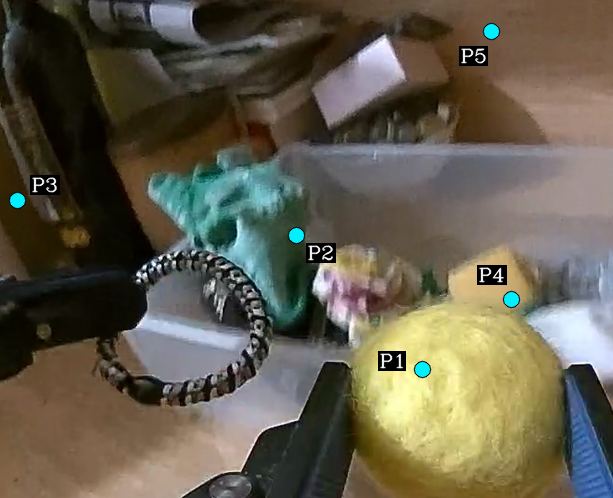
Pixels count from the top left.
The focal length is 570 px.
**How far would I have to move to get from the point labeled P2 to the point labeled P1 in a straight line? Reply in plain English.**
My estimate is 17.6 cm.

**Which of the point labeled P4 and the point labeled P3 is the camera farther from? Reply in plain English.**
The point labeled P3 is the farther one.

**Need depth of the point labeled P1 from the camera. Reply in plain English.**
Maybe 10.6 cm.

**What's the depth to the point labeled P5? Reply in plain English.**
Around 37.2 cm.

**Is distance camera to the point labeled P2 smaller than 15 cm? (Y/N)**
N

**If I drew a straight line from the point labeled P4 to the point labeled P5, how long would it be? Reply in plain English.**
Best guess: 24.6 cm.

